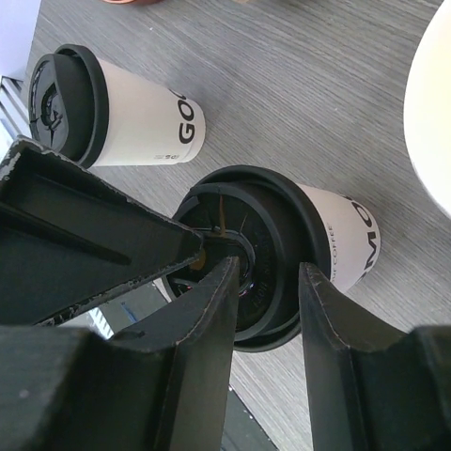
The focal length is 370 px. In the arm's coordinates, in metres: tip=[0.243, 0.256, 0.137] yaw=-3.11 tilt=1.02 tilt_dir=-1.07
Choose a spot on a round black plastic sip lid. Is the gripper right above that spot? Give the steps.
Round black plastic sip lid: at (69, 103)
Going straight down, the gripper lands at: (268, 269)
Offset right in the picture ≈ -0.162 m
Offset up in the picture ≈ 0.096 m
Picture right, in the arm's axes = (cos(yaw), sin(yaw)) = (cos(-3.11), sin(-3.11)) = (-1.000, -0.032)
Picture up, in the arm's axes = (-sin(yaw), cos(yaw)) = (0.032, -1.000)
Move = offset right × picture right + offset up × picture up = -0.162 × (-1.000, -0.032) + 0.096 × (0.032, -1.000) = (0.165, -0.091) m
Target = tip + move = (0.243, 0.256) + (0.165, -0.091) = (0.408, 0.165) m
Distance to move = √(0.165² + (-0.091)²) = 0.188 m
Lined up (within 0.02 m)? 0.188 ≥ 0.02, so no
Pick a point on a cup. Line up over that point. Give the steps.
Cup: at (100, 115)
Going straight down, the gripper lands at: (268, 269)
Offset right in the picture ≈ -0.151 m
Offset up in the picture ≈ 0.090 m
Picture right, in the arm's axes = (cos(yaw), sin(yaw)) = (cos(-3.11), sin(-3.11)) = (-1.000, -0.032)
Picture up, in the arm's axes = (-sin(yaw), cos(yaw)) = (0.032, -1.000)
Move = offset right × picture right + offset up × picture up = -0.151 × (-1.000, -0.032) + 0.090 × (0.032, -1.000) = (0.154, -0.085) m
Target = tip + move = (0.243, 0.256) + (0.154, -0.085) = (0.397, 0.171) m
Distance to move = √(0.154² + (-0.085)²) = 0.176 m
Lined up before the move (within 0.02 m)? 0.176 ≥ 0.02, so no
